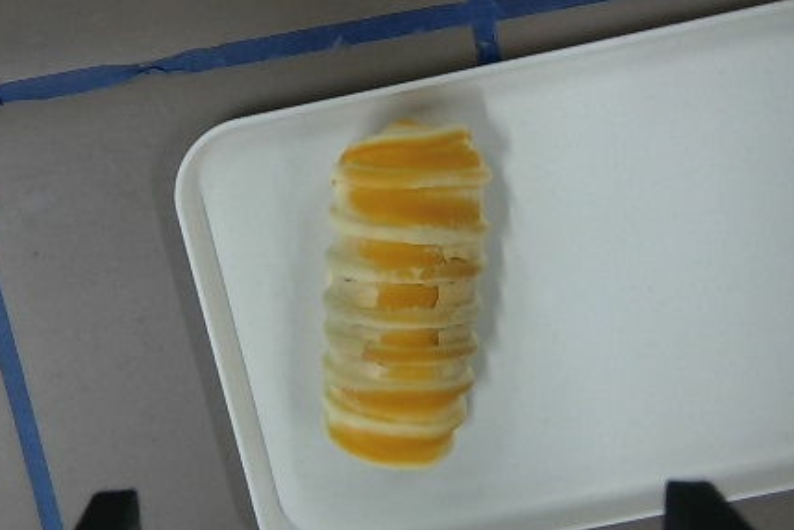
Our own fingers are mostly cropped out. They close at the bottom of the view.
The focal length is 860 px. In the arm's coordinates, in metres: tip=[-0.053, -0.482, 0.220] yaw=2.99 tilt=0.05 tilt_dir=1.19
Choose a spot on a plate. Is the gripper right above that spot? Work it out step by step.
Plate: at (696, 304)
Where the gripper would land: (372, 269)
Error right in the image ≈ 0.149 m
Error up in the image ≈ -0.031 m
Image right, in the arm's axes = (cos(yaw), sin(yaw)) = (cos(2.99), sin(2.99)) = (-0.989, 0.151)
Image up, in the arm's axes = (-sin(yaw), cos(yaw)) = (-0.151, -0.989)
Move = error right · image right + error up · image up = 0.149 · (-0.989, 0.151) + (-0.031) · (-0.151, -0.989) = (-0.143, 0.053) m
Target = tip + move = (-0.053, -0.482) + (-0.143, 0.053) = (-0.196, -0.429) m
Length of the move = √((-0.143)² + 0.053²) = 0.153 m
Lined up (within 0.02 m)? 0.153 ≥ 0.02, so no
